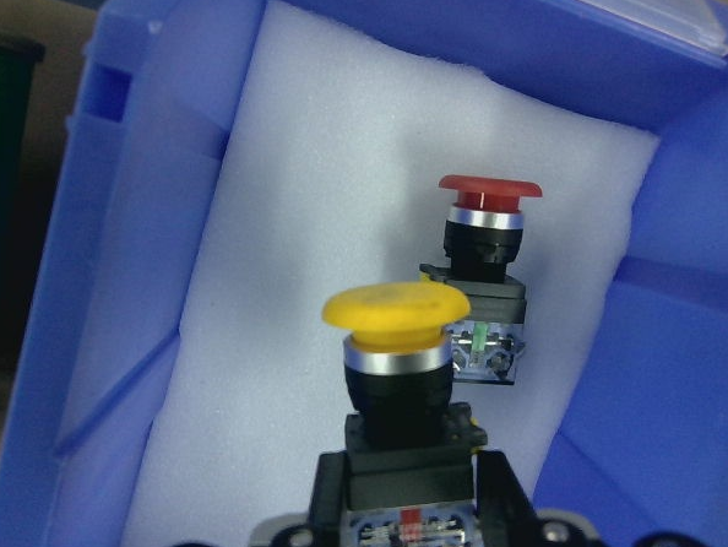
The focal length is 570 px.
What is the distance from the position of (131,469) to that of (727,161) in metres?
0.263

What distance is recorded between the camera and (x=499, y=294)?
0.226 metres

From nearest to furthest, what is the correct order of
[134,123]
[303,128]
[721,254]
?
[134,123]
[721,254]
[303,128]

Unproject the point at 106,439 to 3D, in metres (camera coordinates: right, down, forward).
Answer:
(-0.076, 0.049, 0.169)

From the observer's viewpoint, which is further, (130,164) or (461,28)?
(461,28)

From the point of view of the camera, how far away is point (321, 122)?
9.45 inches

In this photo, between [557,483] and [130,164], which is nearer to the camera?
[130,164]

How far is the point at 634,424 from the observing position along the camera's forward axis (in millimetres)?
223

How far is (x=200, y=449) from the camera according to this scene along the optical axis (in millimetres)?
253

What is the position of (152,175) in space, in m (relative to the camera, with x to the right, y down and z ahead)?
(-0.055, -0.025, 0.148)

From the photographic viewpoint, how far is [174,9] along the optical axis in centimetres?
13.0

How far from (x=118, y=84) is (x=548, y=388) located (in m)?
0.220

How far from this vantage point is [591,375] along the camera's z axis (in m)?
0.257

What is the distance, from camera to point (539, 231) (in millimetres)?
255

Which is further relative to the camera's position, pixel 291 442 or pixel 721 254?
pixel 291 442

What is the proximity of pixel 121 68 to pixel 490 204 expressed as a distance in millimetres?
143

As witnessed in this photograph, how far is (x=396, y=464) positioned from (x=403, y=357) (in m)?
0.027

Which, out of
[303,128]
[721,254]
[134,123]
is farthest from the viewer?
[303,128]

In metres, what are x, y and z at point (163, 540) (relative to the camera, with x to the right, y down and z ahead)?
(-0.090, 0.120, 0.255)

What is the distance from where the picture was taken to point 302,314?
0.251 meters

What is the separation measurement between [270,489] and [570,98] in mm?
220

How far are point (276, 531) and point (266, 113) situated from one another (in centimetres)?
16.8

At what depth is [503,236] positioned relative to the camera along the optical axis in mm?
223
